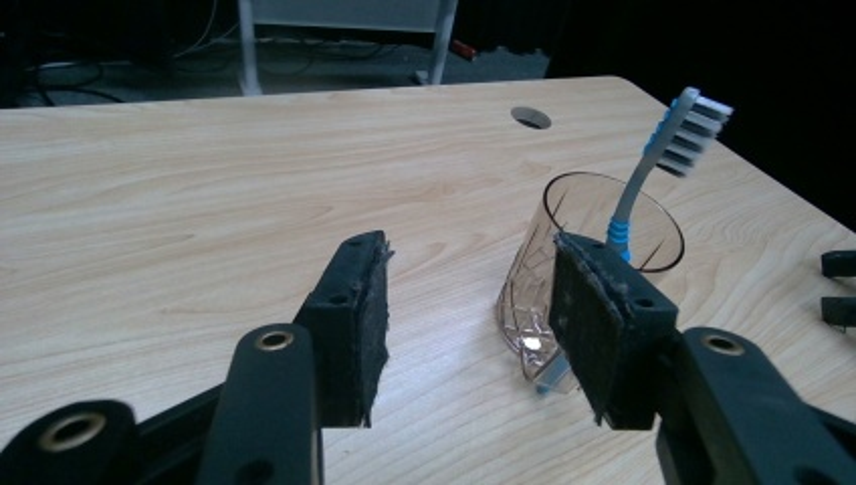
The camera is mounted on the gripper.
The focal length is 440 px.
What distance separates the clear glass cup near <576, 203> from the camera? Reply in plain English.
Around 27.0 centimetres.

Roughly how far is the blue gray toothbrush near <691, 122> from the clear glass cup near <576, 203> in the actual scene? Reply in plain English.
They're about 12.4 centimetres apart.

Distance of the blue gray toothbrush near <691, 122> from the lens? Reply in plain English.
Estimated at 14.7 centimetres.

